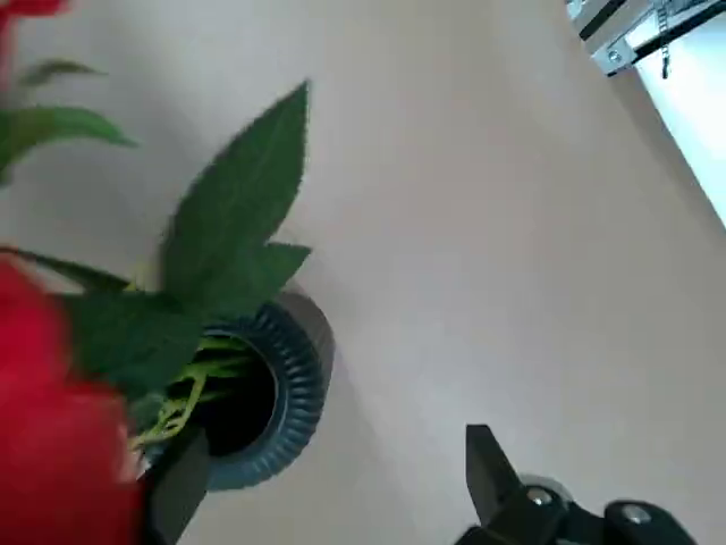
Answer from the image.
Let's figure out how wide the large green leaf at (134, 340) is. A rough figure will do. Spell it out.
Forty-three millimetres
What's the range from the camera to the large green leaf at (134, 340)? A rough figure will do. Spell it out.
One hundred fifty-two millimetres
